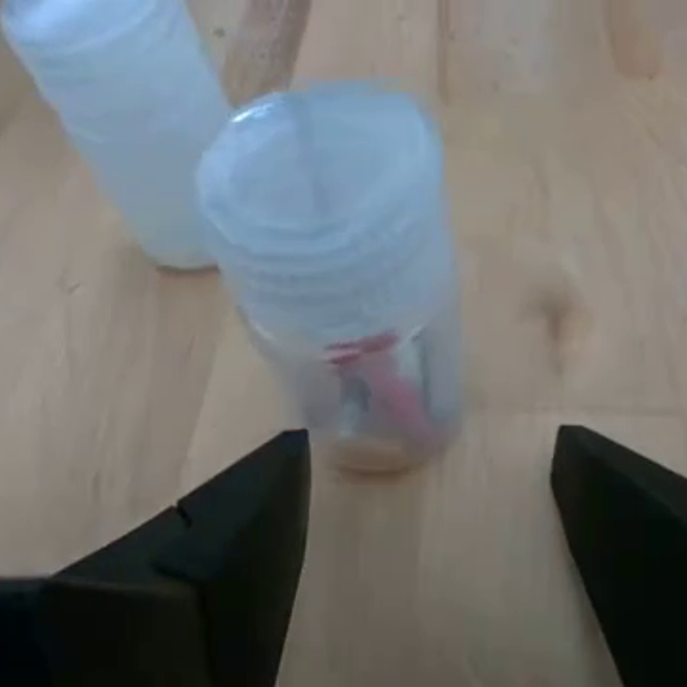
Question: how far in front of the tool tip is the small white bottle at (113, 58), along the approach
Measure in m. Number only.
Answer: 0.023

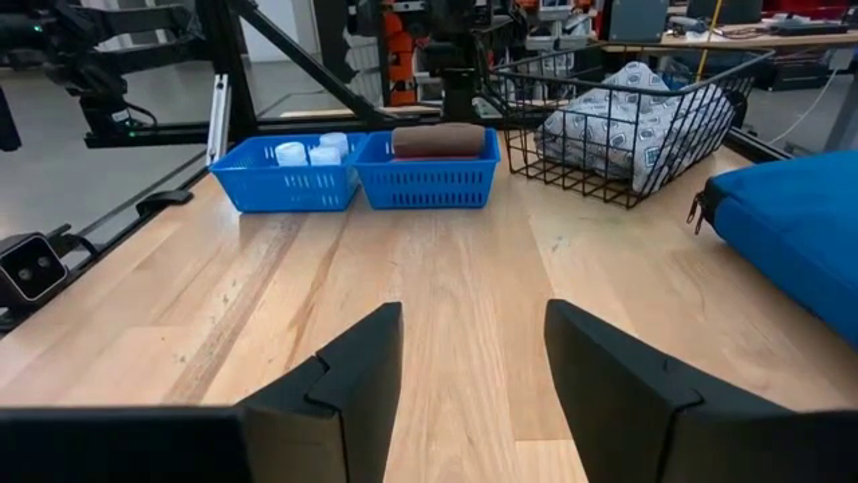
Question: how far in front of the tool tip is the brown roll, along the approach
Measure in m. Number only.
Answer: 0.405

